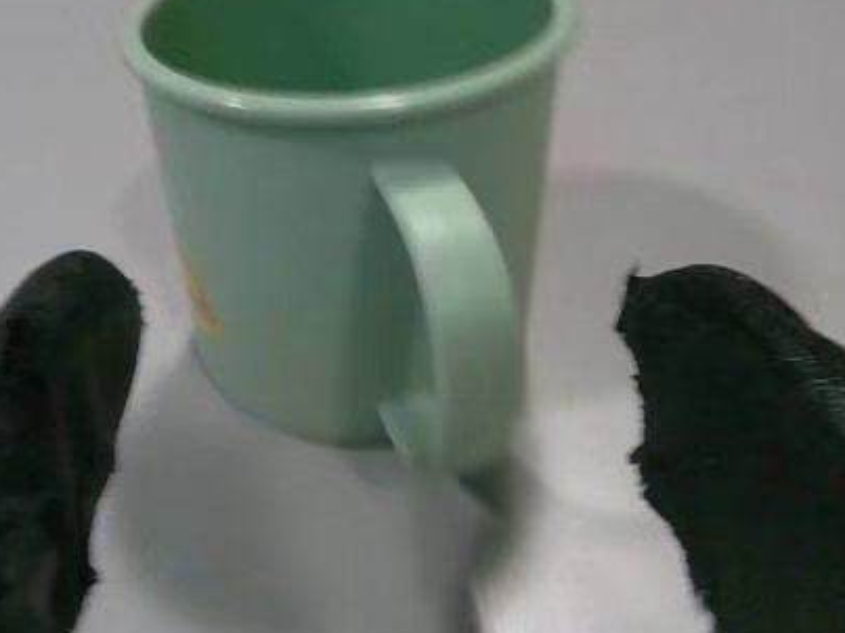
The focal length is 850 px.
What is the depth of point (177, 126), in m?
0.149
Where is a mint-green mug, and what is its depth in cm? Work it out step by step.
Pixel: (359, 317)
Edges: (163, 169), (537, 219)
Apparent size = √((537 - 163)² + (219 - 169)²) = 377 px
True size ≈ 7.4 cm
Distance = focal length × true size / apparent size = 850 × 7.4 / 377 = 16.7 cm
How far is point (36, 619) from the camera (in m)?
0.069
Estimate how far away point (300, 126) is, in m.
0.135
